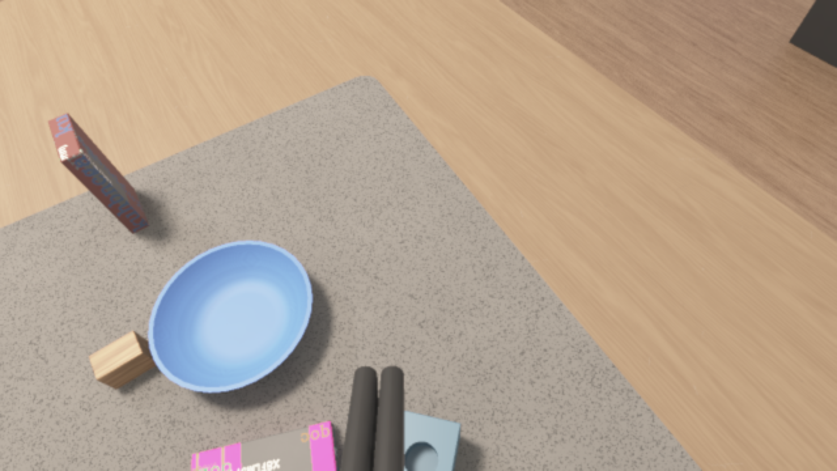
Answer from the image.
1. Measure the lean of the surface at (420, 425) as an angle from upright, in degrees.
90 degrees.
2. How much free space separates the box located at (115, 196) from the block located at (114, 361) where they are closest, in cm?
10.8 cm.
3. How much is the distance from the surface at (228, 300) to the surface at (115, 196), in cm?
12.3 cm.
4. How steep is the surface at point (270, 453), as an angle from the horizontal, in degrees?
0 degrees.
